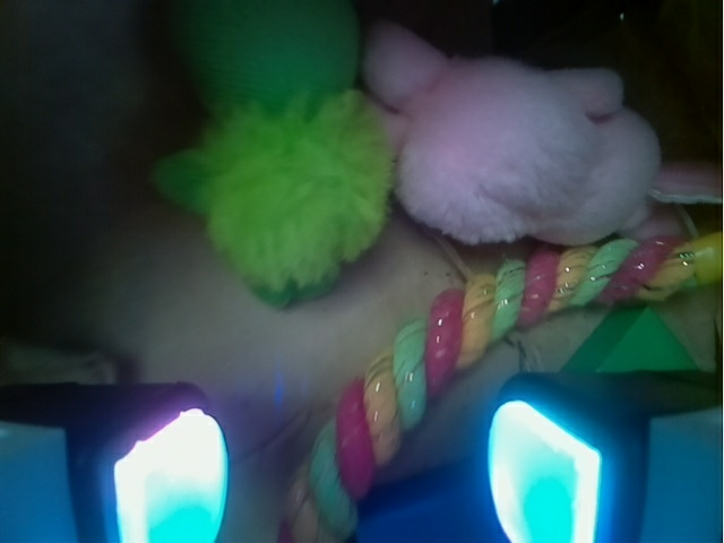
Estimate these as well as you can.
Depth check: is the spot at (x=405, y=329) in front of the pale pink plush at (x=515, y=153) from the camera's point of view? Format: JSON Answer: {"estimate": false}
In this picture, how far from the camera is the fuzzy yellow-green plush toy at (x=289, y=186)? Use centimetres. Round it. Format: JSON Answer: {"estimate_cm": 7}
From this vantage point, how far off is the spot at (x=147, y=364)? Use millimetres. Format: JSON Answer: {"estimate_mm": 99}
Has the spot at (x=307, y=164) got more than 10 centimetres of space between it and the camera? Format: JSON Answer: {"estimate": false}
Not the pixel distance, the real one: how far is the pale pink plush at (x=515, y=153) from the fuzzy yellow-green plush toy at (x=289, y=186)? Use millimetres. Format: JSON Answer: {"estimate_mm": 43}
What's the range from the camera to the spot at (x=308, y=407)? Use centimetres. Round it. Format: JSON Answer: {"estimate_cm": 10}
